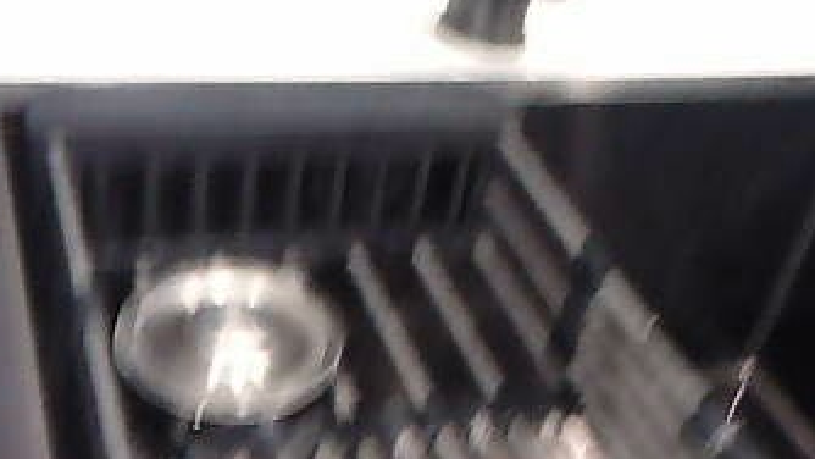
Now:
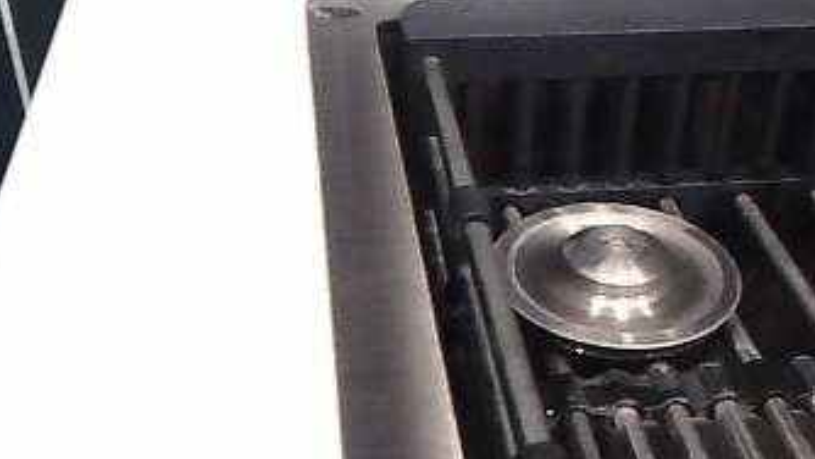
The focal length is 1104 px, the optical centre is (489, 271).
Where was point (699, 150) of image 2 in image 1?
[315, 212]
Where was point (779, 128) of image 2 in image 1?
[381, 197]
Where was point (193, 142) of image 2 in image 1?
out of view
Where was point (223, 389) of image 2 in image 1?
out of view
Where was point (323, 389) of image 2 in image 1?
out of view
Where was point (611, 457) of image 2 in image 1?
out of view
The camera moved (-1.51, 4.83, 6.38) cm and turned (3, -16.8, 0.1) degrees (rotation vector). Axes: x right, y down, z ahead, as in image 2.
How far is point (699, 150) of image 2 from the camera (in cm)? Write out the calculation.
Match in image 1: (315, 212)
Lens distortion: small
With the camera's turn undone = (315, 212) rotated by (-3, 16.8, -0.1) degrees = (641, 270)
Parallax in y = 270 - 150 = 120 px
Pixels from centre = 270 - 271 = -1 px
Depth = (focal length * move down - pixels from centre * move ahead) / parallax = (1104 * 4.83 - (-1) * 6.38) / 120 = (5332.32 - (-6.38)) / 120 = 5338.7 / 120 = 44.5 cm
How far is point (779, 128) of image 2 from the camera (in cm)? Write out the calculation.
Match in image 1: (381, 197)
Lens distortion: small
With the camera's turn undone = (381, 197) rotated by (-3, 16.8, -0.1) degrees = (708, 255)
Parallax in y = 255 - 128 = 127 px
Pixels from centre = 255 - 271 = -16 px
Depth = (focal length * move down - pixels from centre * move ahead) / parallax = (1104 * 4.83 - (-16) * 6.38) / 127 = (5332.32 - (-102.08)) / 127 = 5434.4 / 127 = 42.8 cm
